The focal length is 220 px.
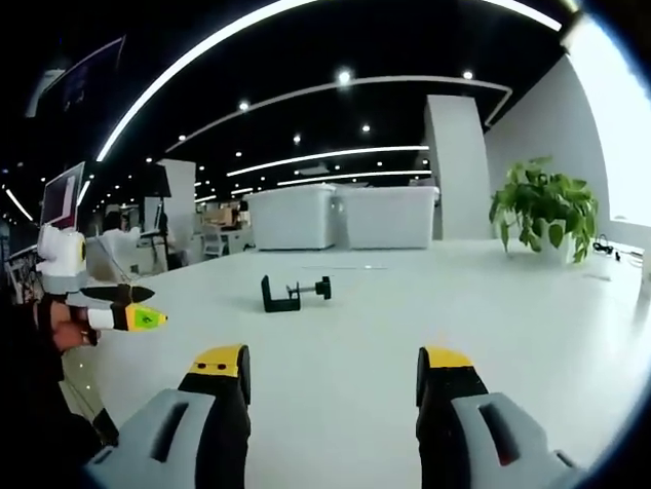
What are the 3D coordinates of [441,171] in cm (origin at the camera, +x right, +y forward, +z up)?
(147.0, 238.1, 94.4)

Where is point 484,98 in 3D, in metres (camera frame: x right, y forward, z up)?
(2.559, 2.196, 2.407)

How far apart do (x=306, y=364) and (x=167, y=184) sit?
7.454 ft

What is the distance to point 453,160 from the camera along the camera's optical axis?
2307 mm

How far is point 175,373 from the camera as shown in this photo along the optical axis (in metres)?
0.151

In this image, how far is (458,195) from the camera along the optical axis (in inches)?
92.12

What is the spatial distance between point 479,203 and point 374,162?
10.162ft

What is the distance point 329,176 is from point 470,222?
363.3cm

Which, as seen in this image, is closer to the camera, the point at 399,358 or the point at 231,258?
the point at 399,358

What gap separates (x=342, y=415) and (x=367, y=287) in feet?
0.987

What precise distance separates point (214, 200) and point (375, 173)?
413.1 cm

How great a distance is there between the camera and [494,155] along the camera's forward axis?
2912mm

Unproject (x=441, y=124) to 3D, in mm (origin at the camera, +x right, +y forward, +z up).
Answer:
(1538, 2290, 1617)

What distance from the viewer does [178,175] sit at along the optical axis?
4.074 m

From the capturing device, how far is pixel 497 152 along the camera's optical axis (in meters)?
2.792

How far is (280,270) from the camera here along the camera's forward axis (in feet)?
1.948

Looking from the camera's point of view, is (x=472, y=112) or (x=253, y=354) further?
(x=472, y=112)

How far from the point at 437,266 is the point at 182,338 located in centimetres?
56.4

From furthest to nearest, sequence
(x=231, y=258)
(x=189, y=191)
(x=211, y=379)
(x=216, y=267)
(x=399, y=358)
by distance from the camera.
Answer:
(x=189, y=191)
(x=231, y=258)
(x=216, y=267)
(x=399, y=358)
(x=211, y=379)

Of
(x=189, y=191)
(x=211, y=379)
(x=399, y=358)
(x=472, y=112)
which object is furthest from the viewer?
(x=189, y=191)

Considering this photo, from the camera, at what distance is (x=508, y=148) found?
240.3 cm

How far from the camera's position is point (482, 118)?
2.769m

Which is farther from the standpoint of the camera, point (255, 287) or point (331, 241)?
point (331, 241)
